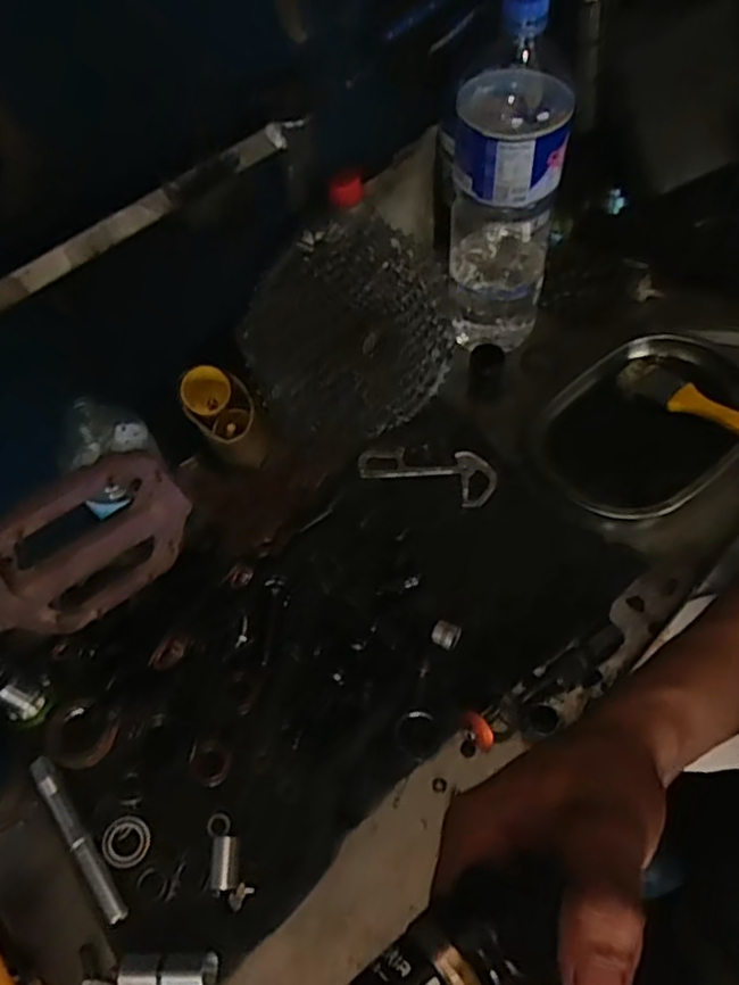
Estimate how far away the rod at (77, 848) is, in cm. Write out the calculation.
Edges: (35, 760), (121, 922)
Physical size ~ 13.1 cm
Size in the image = sqrt((121 - 35)**2 + (922 - 760)**2) = 183 px
Focal length ~ 690 px
Depth = focal length * physical size / size in the image = 690 * 13.1 / 183 = 49.4 cm
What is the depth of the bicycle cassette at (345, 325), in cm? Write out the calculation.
Edges: (356, 209), (356, 440)
Physical size ~ 20.3 cm
Size in the image = 440 - 209 = 231 px
Depth = focal length * physical size / size in the image = 690 * 20.3 / 231 = 60.6 cm
